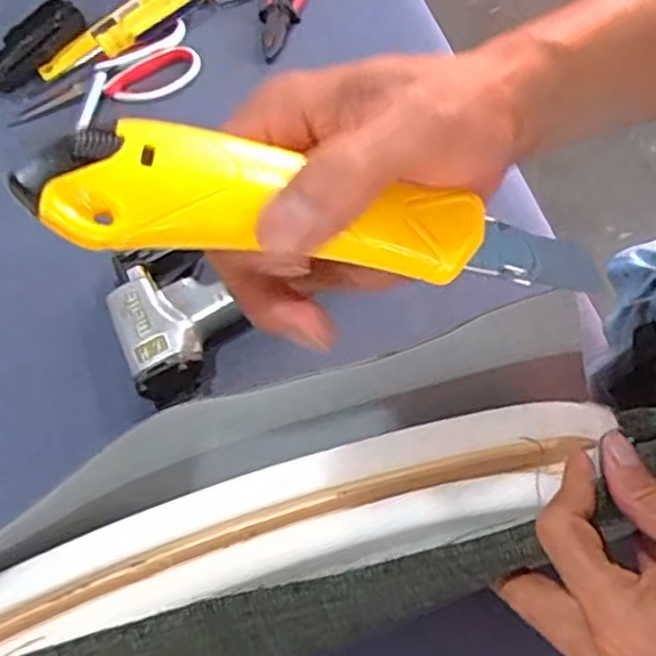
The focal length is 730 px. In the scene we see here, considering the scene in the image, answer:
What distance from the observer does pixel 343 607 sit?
0.309 metres

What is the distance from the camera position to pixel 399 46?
0.706 m

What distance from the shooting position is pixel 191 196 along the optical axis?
0.200 metres

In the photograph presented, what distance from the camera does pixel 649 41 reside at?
27.5cm

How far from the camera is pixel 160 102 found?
2.279 ft

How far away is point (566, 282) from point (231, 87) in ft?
1.707

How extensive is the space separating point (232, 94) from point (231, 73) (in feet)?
0.066

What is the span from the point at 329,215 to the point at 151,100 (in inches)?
21.85

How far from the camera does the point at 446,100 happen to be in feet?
0.688

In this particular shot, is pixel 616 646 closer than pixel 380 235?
No

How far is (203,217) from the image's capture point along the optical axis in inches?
7.97

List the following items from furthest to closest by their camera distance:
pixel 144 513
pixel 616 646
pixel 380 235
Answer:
pixel 144 513
pixel 616 646
pixel 380 235

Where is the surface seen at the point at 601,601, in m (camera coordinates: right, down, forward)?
(0.098, 0.097, 0.265)

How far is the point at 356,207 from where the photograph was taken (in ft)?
0.658

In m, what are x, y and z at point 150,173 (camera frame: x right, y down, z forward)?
(-0.047, -0.041, 0.197)

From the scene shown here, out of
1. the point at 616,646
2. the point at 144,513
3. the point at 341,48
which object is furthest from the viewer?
the point at 341,48

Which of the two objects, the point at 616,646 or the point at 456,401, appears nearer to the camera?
the point at 616,646

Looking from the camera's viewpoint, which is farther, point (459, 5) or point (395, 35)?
point (459, 5)

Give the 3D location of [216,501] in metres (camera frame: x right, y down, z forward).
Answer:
(-0.049, 0.077, 0.342)

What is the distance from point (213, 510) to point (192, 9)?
0.551 m

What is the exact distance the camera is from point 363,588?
0.308m

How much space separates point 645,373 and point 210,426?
10.08 inches

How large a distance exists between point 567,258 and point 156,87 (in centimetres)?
55.1
